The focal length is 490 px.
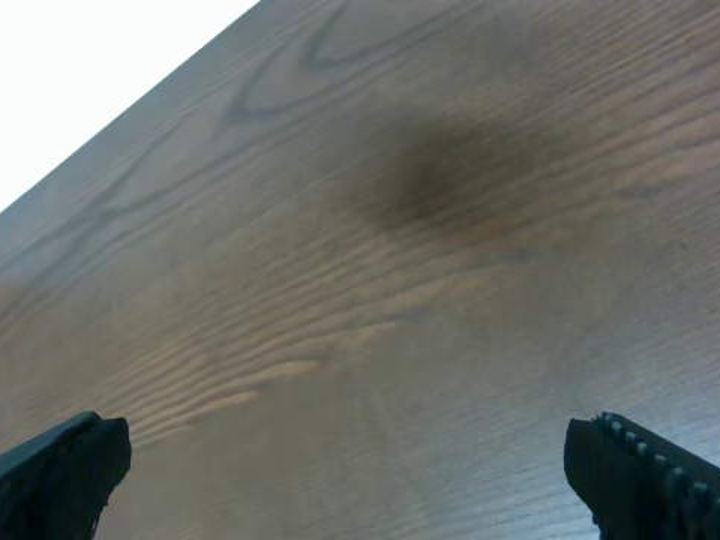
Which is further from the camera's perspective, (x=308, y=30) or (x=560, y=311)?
(x=308, y=30)

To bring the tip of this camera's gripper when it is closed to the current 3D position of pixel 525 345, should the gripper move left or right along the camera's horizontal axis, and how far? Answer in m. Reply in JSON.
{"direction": "right", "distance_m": 0.111}

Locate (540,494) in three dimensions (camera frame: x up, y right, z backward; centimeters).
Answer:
(-13.8, 11.1, -30.0)

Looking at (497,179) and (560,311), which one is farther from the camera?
(497,179)

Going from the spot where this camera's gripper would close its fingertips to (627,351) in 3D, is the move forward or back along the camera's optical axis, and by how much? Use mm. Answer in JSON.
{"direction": "forward", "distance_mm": 200}

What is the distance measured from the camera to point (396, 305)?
0.360 m

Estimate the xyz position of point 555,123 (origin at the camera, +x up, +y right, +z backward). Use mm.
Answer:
(101, 134, -337)

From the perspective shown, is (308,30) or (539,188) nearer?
(539,188)

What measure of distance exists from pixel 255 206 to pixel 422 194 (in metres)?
0.153

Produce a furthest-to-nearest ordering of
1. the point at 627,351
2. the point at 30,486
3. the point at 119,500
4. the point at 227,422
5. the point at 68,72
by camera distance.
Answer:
the point at 68,72 → the point at 119,500 → the point at 227,422 → the point at 627,351 → the point at 30,486

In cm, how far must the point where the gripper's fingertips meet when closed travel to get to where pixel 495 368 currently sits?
24.9

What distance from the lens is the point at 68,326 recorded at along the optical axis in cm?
50.4

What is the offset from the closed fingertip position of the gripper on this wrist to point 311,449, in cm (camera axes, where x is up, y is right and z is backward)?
(-10.2, -3.4, -27.2)

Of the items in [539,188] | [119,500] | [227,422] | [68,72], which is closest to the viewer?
[539,188]

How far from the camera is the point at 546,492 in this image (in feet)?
0.982

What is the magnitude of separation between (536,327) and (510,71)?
0.613ft

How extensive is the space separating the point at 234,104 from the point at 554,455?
15.64 inches

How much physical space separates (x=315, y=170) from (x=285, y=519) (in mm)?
277

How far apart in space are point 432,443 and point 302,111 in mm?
292

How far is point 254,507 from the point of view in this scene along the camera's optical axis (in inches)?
14.86

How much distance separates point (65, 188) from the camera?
1.798ft

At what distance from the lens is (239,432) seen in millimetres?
396

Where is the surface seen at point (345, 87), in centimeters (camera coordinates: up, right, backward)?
(15.5, -1.2, -41.3)

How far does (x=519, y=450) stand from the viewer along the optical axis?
0.310 meters

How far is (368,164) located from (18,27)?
0.329 metres

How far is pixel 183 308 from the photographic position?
443 millimetres

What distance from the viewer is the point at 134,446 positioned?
43.8 cm
